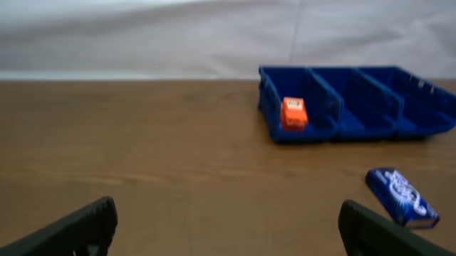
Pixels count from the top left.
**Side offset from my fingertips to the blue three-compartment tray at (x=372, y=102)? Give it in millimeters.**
The lateral move that lines the hand up with the blue three-compartment tray at (x=372, y=102) is 247 millimeters to the right.

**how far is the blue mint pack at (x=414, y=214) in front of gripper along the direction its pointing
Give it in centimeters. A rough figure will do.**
Along where the gripper points, the separation between its tips and the blue mint pack at (x=414, y=214) is 13 centimeters.

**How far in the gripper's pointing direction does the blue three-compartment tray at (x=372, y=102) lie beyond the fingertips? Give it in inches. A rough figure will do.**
Ignoring sideways offset, the blue three-compartment tray at (x=372, y=102) is ahead of the fingertips along the tool axis by 13 inches.

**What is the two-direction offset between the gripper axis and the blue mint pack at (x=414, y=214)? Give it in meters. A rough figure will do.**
Aligning the claw with the blue mint pack at (x=414, y=214) in the gripper's frame takes 0.20 meters to the right and 0.12 meters down.

